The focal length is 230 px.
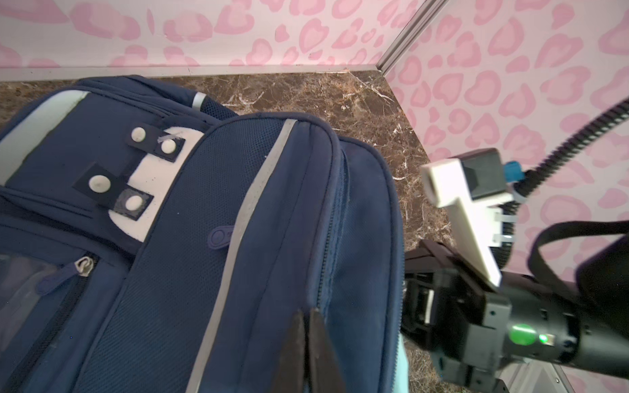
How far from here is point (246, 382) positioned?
0.318 feet

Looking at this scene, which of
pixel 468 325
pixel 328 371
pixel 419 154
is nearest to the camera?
pixel 328 371

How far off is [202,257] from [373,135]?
498mm

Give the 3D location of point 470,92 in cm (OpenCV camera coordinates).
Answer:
(38.4, -24.1, 57.5)

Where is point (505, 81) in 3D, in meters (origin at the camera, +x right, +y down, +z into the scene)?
(0.424, -0.239, 0.521)

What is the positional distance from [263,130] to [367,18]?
1.708 feet

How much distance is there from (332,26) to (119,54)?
1.330 feet

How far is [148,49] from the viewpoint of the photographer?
0.359m

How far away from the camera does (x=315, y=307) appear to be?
93 mm

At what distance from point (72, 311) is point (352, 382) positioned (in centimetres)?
24.6

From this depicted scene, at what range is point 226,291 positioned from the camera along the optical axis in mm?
122

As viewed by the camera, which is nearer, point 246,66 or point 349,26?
point 246,66

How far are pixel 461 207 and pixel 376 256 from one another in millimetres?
87

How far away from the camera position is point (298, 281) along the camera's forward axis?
102mm

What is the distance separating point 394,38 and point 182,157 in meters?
0.641

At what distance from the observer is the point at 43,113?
22.7 centimetres

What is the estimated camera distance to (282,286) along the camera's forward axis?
106mm

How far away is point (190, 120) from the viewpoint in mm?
281

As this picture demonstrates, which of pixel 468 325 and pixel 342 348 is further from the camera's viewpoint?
pixel 468 325

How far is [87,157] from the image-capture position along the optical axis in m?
0.235

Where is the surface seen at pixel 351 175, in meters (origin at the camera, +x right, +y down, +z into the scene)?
(0.022, -0.012, 0.137)

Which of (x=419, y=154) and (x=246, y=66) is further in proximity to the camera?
(x=419, y=154)

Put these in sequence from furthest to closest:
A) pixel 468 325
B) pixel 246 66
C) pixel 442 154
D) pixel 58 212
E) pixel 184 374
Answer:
pixel 442 154 → pixel 246 66 → pixel 58 212 → pixel 468 325 → pixel 184 374
